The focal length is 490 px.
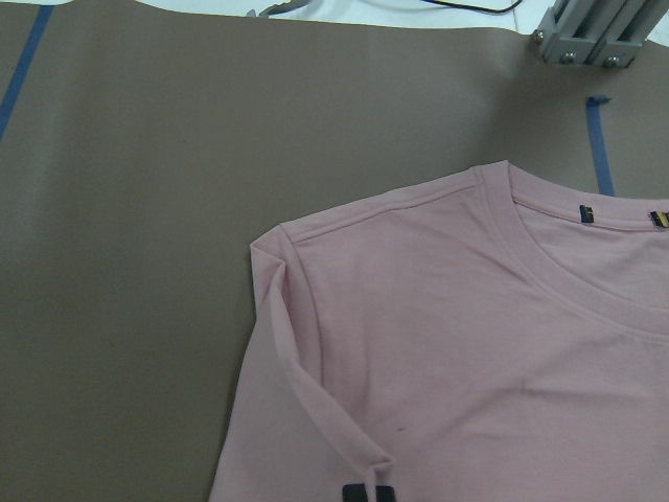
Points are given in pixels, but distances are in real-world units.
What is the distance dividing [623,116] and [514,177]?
0.335ft

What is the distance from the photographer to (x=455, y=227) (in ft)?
0.988

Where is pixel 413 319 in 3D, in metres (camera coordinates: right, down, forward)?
(0.044, 0.037, 0.276)

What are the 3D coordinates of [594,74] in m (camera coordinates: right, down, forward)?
(0.191, -0.132, 0.357)

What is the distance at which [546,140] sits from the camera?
0.332 m

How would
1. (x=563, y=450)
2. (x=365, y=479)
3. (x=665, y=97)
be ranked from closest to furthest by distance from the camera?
(x=365, y=479), (x=563, y=450), (x=665, y=97)

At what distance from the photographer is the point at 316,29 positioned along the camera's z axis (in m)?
0.363

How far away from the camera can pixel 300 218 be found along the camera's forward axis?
297 mm

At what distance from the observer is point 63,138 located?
31.2 centimetres

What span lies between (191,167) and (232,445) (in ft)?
0.556

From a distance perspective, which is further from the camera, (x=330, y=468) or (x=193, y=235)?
(x=193, y=235)

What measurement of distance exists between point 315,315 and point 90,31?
26.6 cm

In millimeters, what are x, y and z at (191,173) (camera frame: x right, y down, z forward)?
(-91, -51, 308)

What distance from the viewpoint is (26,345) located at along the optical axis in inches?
10.19

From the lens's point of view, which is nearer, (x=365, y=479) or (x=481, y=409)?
(x=365, y=479)

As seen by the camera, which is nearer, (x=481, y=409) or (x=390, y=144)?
(x=481, y=409)

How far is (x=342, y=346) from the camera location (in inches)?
10.51

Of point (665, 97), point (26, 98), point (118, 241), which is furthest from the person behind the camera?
point (665, 97)

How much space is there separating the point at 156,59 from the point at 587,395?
349mm

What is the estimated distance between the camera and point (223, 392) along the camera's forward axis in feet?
0.835

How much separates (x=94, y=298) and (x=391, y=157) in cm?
19.9

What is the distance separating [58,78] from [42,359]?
0.636 feet

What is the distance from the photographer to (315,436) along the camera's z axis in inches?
7.66
